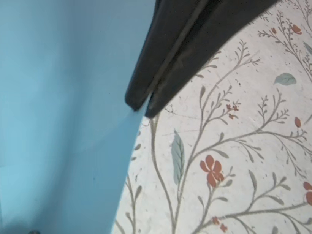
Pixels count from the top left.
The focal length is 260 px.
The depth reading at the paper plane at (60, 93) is 12.4 cm.
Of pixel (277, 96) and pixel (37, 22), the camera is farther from pixel (277, 96).
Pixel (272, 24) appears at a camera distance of 27.0 cm.
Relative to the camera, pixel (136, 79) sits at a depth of 8.6 cm.
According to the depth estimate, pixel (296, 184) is 19.3 cm from the camera.
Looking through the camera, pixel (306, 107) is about 23.7 cm away.
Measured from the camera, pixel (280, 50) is 25.6 cm away.
